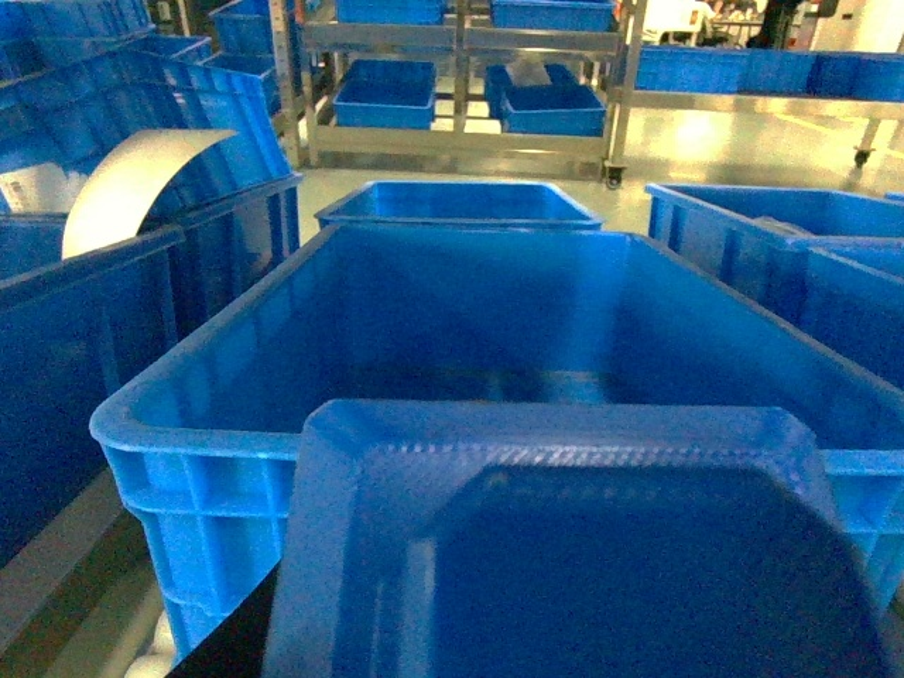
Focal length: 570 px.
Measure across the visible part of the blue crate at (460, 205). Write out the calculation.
True size ≈ 31.6 cm
Edges: (332, 204), (581, 206)
Size in the image = √((581 − 332)² + (206 − 204)²) = 249 px
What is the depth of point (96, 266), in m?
0.42
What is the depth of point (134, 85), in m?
0.56
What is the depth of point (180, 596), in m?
0.21
